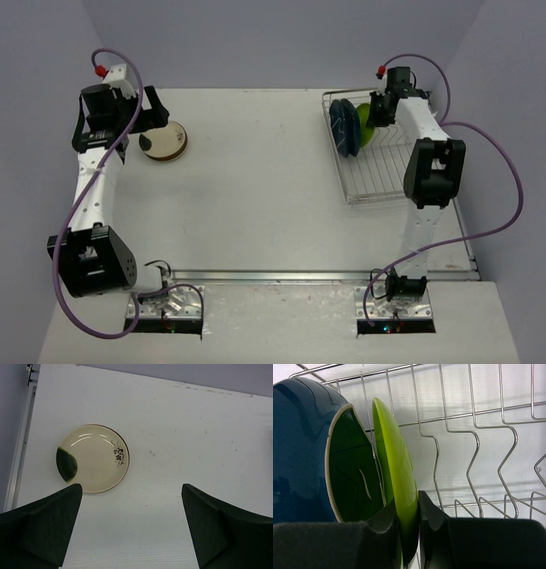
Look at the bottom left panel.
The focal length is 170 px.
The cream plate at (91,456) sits 0.249 m from the gripper's fingertips.
